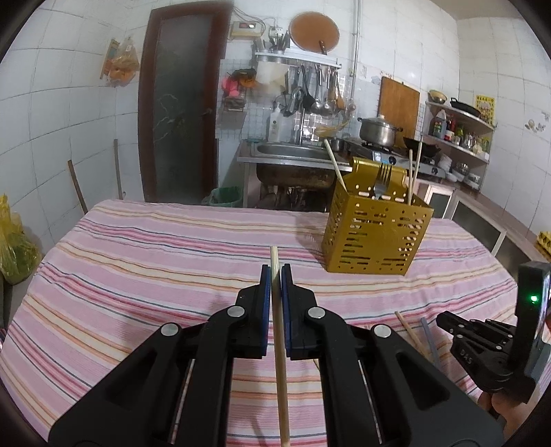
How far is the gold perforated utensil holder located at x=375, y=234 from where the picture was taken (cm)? 28.0
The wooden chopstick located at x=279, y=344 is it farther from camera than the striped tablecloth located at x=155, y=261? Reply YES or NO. NO
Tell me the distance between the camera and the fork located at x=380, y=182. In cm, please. 31.3
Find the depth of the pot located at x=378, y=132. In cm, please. 109.5
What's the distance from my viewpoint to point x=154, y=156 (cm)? 140.7
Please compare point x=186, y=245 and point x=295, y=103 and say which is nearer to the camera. point x=186, y=245
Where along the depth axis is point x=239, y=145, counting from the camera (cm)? 143.4
